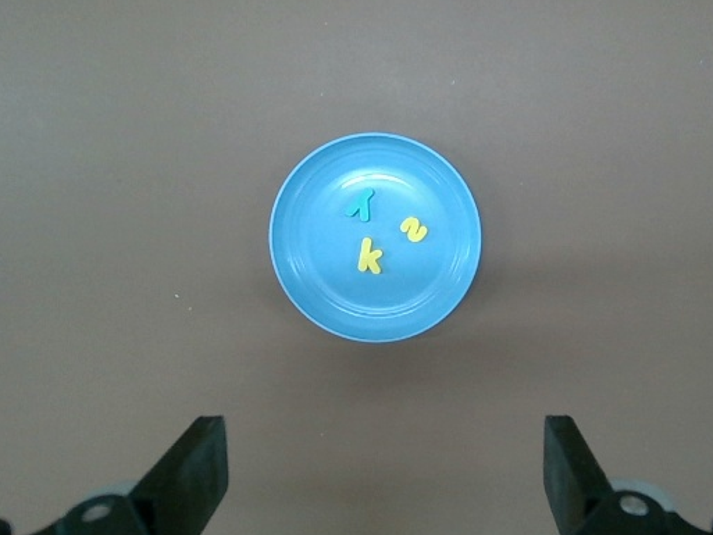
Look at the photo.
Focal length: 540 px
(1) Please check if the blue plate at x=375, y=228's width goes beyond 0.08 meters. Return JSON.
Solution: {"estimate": true}
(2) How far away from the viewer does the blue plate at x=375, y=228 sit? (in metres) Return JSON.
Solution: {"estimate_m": 0.520}
